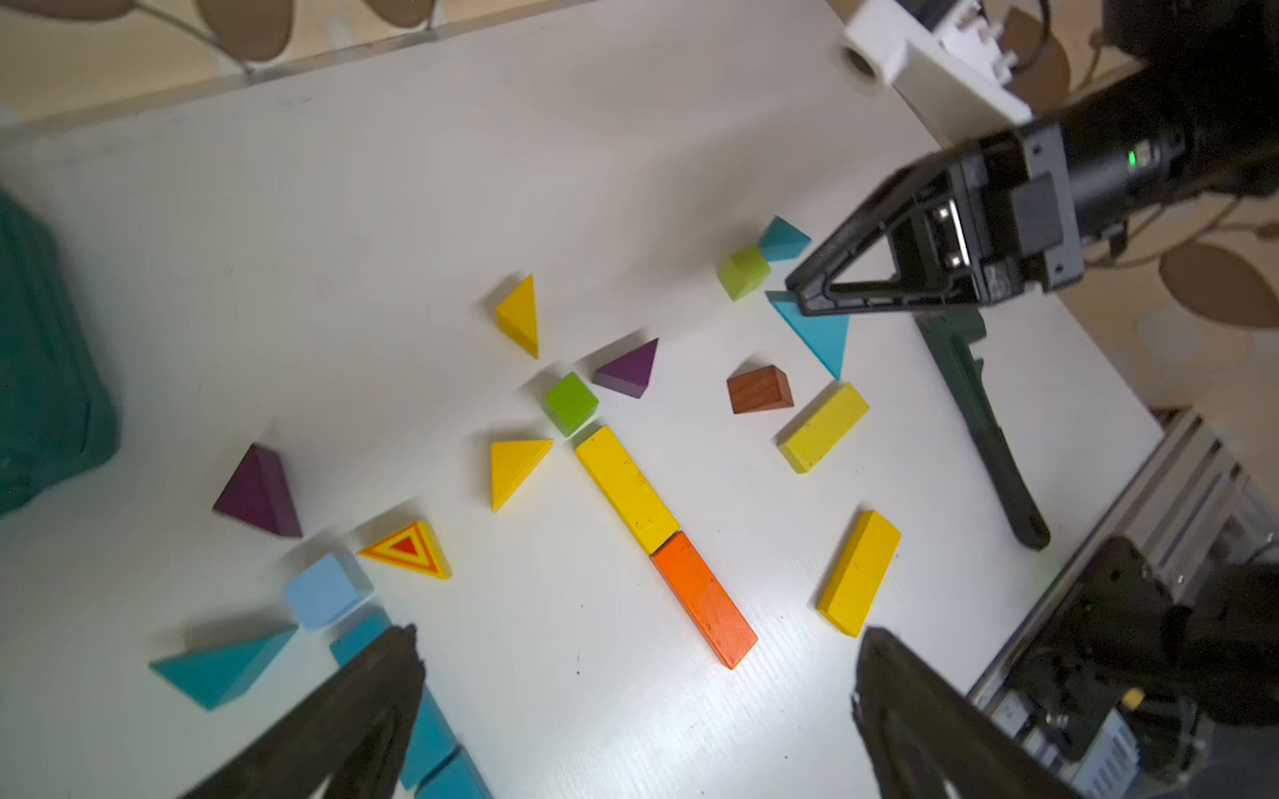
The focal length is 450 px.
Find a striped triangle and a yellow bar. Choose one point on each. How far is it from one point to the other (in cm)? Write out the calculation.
Striped triangle: at (410, 550), depth: about 27.2 cm
Yellow bar: at (615, 473), depth: about 32.8 cm
Gap in the image plane: about 12.7 cm
Depth gap = 32.8 - 27.2 = 5.6 cm
Distance = sqrt(gap in the image plane^2 + depth gap^2) = sqrt(12.7^2 + 5.6^2) = 13.9 cm
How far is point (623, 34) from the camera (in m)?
0.475
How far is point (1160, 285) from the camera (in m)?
0.487
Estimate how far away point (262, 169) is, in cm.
34.8
